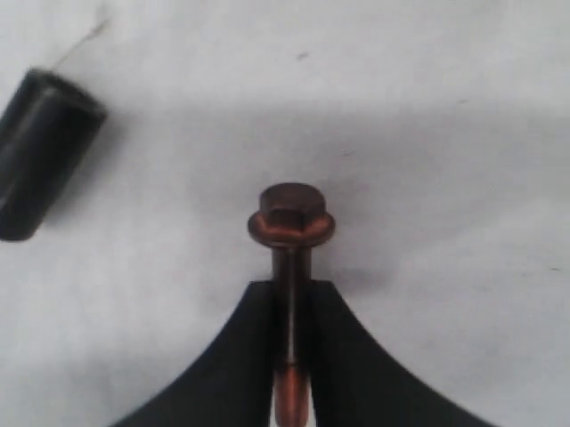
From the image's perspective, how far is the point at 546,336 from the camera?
15.6cm

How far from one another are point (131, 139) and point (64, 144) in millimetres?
18

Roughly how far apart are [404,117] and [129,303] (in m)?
0.09

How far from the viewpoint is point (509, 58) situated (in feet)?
0.39

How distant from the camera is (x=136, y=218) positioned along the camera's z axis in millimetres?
119

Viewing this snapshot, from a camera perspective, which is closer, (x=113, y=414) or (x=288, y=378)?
(x=288, y=378)

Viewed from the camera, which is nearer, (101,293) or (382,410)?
(382,410)

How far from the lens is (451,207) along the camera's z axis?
0.13 metres

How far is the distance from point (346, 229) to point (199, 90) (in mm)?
58

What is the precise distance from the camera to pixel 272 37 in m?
0.11

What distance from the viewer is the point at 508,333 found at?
15.3 cm

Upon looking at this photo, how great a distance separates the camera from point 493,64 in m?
0.12

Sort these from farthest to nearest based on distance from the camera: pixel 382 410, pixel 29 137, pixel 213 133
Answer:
1. pixel 213 133
2. pixel 29 137
3. pixel 382 410

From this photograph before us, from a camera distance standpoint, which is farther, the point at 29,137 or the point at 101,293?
the point at 101,293

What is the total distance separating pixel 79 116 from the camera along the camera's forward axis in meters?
0.10

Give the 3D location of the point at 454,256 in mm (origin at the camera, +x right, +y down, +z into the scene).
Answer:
(53, 20, 139)

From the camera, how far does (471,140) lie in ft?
0.41

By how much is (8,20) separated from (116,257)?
0.205 ft

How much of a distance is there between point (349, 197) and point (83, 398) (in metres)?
0.10

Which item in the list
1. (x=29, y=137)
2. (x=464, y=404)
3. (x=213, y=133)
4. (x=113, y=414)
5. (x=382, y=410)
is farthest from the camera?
(x=464, y=404)

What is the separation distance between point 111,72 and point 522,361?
0.16m

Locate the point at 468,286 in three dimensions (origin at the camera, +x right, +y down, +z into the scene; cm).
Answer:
(6.0, 3.0, 14.4)

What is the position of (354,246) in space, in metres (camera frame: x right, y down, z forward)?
(0.021, 0.016, 0.132)
